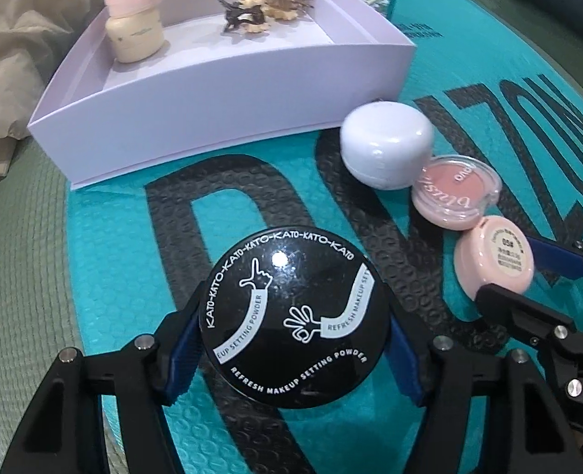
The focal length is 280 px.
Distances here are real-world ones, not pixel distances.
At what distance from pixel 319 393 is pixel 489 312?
90mm

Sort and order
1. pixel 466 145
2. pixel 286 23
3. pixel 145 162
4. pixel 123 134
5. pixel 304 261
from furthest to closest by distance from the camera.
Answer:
pixel 286 23, pixel 466 145, pixel 145 162, pixel 123 134, pixel 304 261

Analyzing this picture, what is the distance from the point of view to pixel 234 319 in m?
0.09

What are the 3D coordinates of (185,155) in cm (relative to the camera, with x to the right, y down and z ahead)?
(-6.2, -4.6, 15.0)

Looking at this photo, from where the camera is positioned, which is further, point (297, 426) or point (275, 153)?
point (275, 153)

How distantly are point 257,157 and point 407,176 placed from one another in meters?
0.08

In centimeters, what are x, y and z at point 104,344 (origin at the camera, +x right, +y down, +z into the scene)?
(-9.4, 5.7, 11.3)

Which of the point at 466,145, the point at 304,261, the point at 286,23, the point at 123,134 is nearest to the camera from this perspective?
the point at 304,261

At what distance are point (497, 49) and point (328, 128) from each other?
32.6cm

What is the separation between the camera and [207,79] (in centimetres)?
11.2

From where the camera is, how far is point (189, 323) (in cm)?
9.0

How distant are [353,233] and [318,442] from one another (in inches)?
4.05

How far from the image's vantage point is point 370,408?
106 millimetres

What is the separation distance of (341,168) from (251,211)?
0.06 metres

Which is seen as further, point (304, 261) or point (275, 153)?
point (275, 153)

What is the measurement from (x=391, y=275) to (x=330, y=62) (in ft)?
0.36

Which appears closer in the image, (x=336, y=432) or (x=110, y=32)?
(x=336, y=432)

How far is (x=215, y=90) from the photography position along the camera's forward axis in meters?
0.12

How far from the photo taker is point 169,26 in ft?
0.74

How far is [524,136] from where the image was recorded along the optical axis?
179mm

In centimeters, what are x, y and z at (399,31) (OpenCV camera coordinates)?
(6.4, -11.8, 12.4)

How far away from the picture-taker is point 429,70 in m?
0.20

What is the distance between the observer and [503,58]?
0.778 ft
